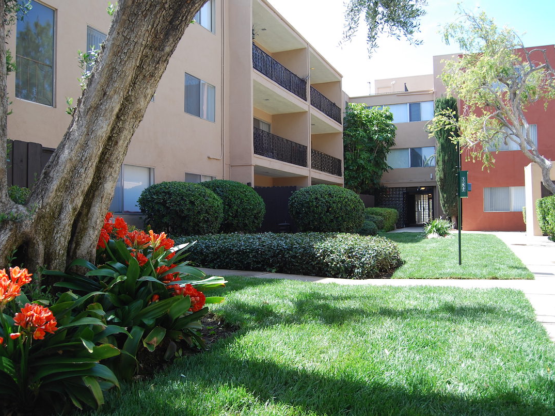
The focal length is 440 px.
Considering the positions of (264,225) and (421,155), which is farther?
(421,155)

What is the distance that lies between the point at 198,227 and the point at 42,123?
397 centimetres

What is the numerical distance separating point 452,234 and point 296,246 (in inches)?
455

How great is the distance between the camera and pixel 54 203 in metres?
3.37

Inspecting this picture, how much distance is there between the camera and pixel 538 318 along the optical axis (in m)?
4.88

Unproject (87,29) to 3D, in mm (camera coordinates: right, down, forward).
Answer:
(-4088, -3837, 9394)

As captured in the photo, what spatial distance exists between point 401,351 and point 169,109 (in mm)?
9835

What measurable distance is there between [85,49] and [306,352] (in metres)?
8.38

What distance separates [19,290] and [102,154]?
1481 mm

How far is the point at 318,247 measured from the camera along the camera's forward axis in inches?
339

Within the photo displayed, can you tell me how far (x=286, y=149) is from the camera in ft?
58.5

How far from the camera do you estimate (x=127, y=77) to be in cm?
352

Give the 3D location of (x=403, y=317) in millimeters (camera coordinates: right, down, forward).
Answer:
(1342, 1170, 4704)

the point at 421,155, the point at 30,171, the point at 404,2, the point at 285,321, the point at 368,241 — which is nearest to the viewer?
the point at 285,321

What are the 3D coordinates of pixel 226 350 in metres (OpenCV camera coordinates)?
(-0.42, 1.17, 3.61)

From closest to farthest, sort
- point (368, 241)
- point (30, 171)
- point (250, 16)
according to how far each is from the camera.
point (30, 171) → point (368, 241) → point (250, 16)

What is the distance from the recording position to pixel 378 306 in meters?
5.22

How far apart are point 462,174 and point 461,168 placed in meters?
15.3

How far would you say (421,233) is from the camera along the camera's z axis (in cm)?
1996

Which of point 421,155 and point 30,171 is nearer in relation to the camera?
point 30,171

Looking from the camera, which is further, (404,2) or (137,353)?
(404,2)

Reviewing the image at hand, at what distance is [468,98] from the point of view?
17425mm

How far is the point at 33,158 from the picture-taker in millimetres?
7486
